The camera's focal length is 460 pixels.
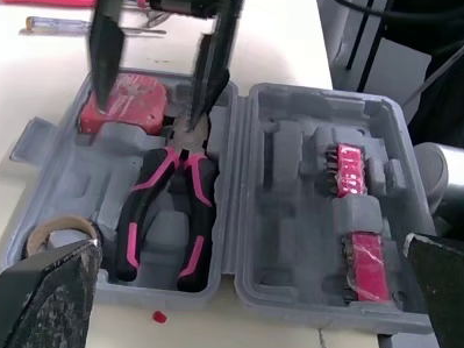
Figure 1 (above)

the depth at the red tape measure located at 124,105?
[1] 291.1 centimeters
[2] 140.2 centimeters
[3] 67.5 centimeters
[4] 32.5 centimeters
[4]
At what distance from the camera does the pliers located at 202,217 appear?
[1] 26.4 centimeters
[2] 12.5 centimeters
[1]
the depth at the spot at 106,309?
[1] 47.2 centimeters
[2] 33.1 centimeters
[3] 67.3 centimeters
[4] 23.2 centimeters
[4]
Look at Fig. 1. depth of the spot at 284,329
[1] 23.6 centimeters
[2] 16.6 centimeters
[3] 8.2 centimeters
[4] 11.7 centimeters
[1]
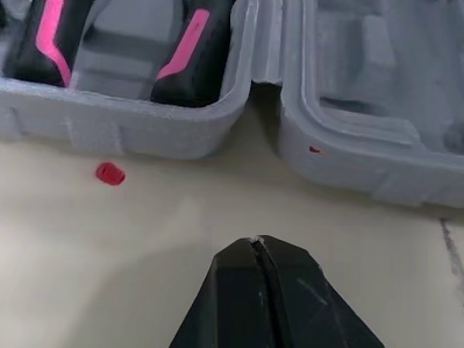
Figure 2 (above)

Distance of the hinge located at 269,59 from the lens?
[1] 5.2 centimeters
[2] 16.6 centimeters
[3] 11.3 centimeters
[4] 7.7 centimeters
[3]
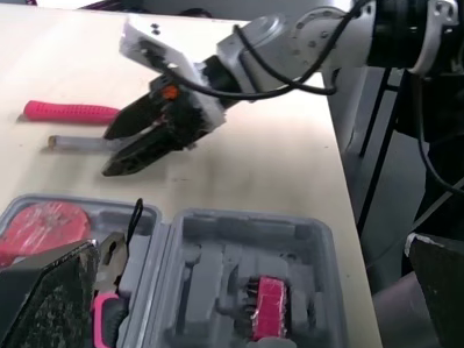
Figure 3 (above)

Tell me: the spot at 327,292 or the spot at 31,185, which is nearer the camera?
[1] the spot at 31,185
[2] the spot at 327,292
[2]
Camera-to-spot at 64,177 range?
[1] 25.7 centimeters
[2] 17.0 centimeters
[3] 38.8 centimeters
[3]
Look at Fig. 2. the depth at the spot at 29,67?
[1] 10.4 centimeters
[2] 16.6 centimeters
[1]
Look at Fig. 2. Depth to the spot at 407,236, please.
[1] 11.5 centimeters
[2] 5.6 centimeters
[1]
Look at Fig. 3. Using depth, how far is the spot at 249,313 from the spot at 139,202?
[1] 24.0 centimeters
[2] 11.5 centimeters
[2]
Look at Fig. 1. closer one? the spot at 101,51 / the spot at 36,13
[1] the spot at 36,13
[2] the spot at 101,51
[2]
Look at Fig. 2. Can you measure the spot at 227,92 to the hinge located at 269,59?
1.6 centimeters
